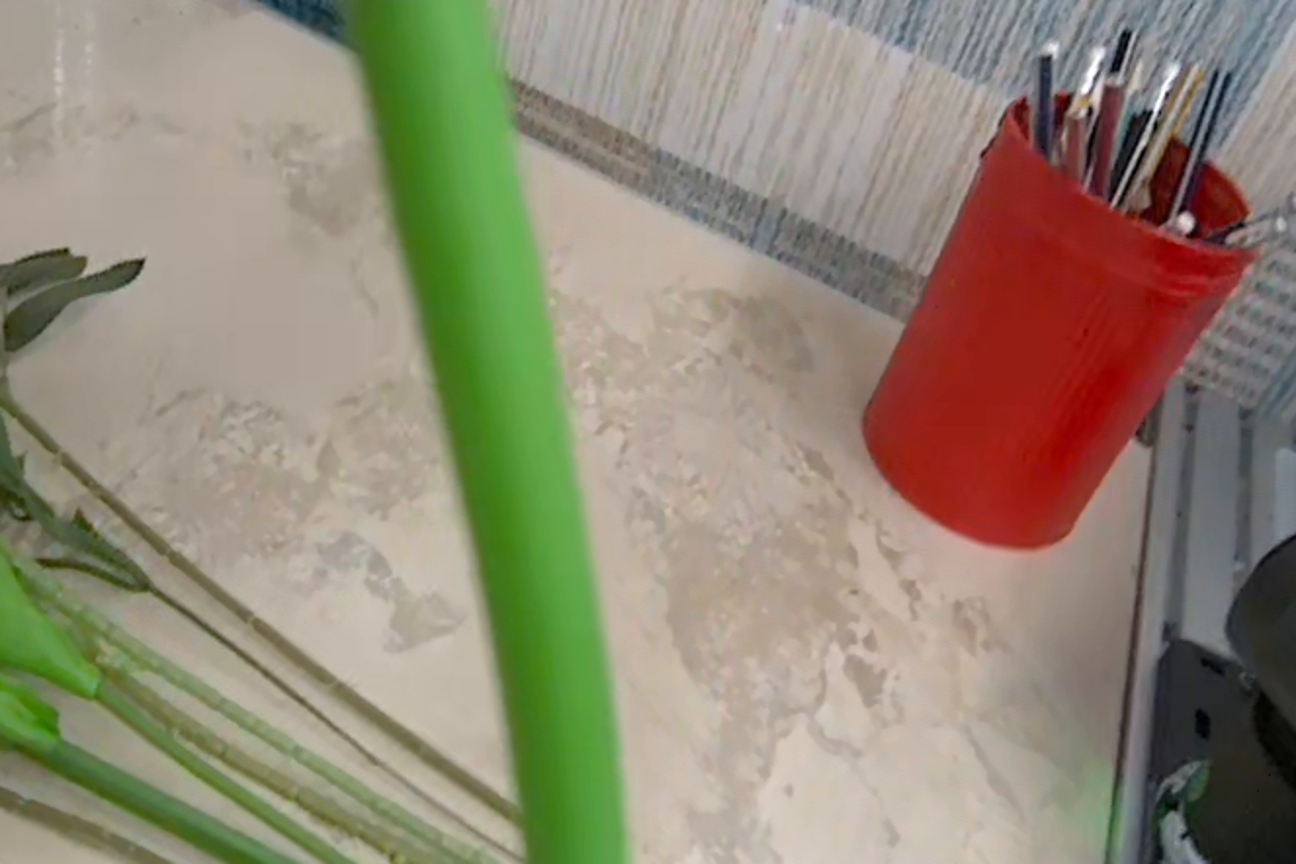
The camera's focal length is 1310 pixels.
Operator: What does the red cup located at (x=1058, y=319) measure across?
Robot: 101mm
Operator: So how long's the red cup located at (x=1058, y=319)?
Robot: 151mm
